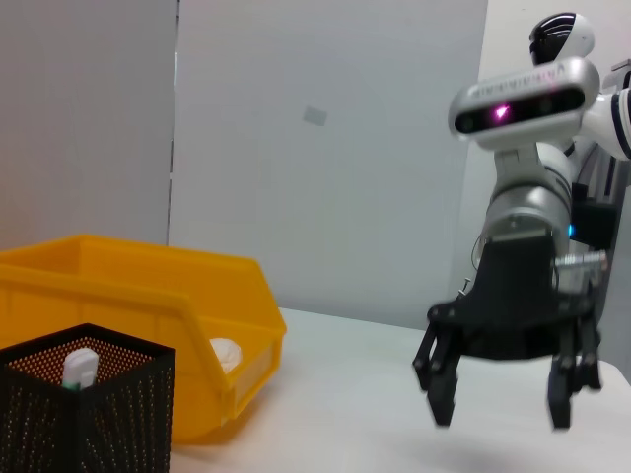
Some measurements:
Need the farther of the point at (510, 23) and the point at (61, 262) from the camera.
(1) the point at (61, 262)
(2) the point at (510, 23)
2
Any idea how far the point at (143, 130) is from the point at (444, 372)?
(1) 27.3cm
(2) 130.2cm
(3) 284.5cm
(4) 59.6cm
4
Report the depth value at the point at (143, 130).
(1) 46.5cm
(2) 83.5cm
2
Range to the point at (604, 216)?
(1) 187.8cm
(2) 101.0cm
1
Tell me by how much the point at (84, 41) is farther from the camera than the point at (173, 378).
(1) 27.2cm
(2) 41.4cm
2
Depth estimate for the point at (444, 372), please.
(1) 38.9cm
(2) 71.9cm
1
